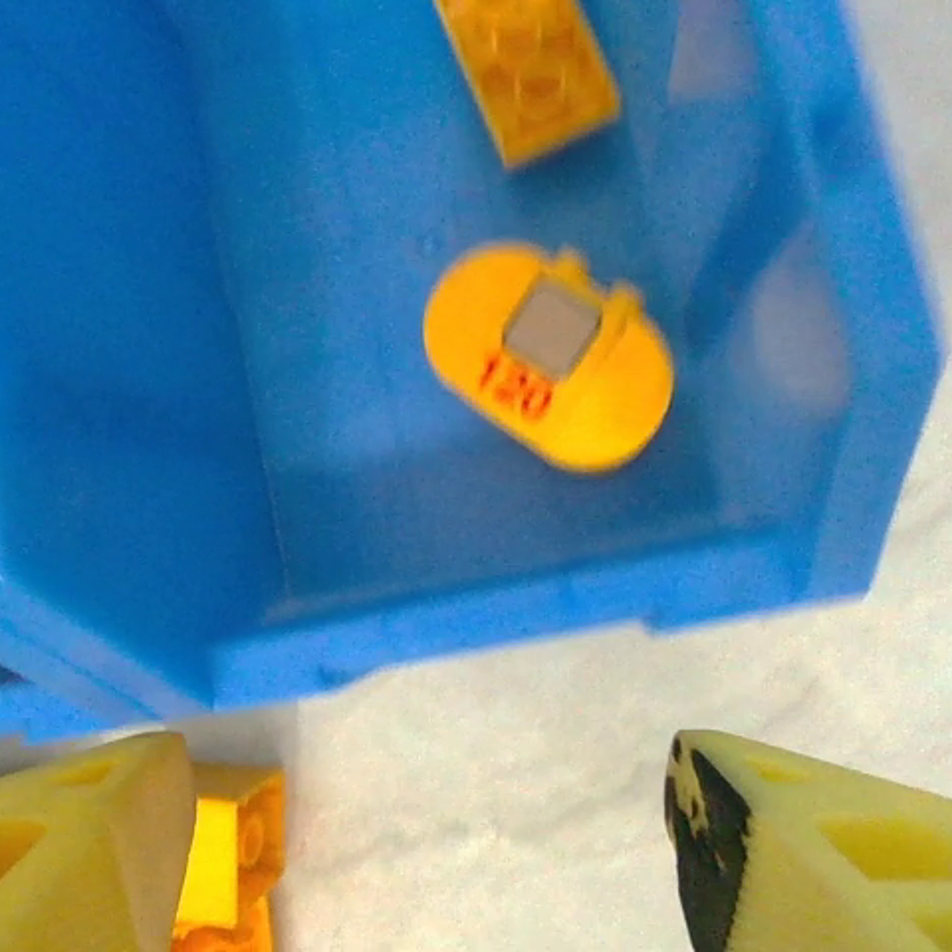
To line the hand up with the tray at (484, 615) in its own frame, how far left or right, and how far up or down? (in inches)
Right: 0.5 in and down: 1.0 in.
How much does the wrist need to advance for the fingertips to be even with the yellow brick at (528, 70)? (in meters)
~0.166 m.
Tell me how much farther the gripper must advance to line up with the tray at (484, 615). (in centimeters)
~6.6 cm.
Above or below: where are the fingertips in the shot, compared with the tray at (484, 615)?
Below.
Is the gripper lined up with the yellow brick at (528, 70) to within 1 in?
No.
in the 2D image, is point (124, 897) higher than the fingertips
No.
